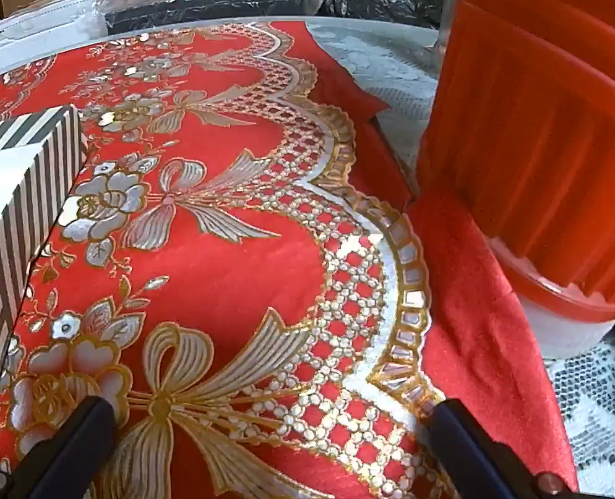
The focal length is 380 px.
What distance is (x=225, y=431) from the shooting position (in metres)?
0.103

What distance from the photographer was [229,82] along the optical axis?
272 mm

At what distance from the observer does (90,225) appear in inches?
6.25

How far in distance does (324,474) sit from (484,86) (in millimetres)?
131

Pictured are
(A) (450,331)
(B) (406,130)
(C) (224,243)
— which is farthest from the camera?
(B) (406,130)

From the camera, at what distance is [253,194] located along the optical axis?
0.578 feet

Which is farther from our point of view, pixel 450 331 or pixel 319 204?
pixel 319 204

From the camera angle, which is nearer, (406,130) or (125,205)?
(125,205)

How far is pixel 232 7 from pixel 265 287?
506 mm

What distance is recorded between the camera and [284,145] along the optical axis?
0.679 feet

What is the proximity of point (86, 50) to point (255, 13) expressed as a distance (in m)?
0.249

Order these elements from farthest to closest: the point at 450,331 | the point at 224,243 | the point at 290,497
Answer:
the point at 224,243
the point at 450,331
the point at 290,497

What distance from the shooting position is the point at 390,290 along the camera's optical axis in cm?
14.2

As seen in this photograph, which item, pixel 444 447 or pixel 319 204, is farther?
pixel 319 204

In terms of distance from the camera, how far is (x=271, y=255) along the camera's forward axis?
151 millimetres

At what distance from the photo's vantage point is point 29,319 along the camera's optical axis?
0.399ft

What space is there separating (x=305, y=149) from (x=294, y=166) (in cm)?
1.7

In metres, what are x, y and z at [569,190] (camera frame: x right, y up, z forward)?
(0.077, 0.019, 0.090)

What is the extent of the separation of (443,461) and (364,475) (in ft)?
0.079

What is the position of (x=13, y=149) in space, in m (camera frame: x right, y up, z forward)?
(-0.175, 0.067, 0.174)

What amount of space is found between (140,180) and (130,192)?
10 mm

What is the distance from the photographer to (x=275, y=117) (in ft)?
0.756

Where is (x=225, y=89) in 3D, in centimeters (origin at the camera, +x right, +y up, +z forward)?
(-5.8, 12.2, 26.2)
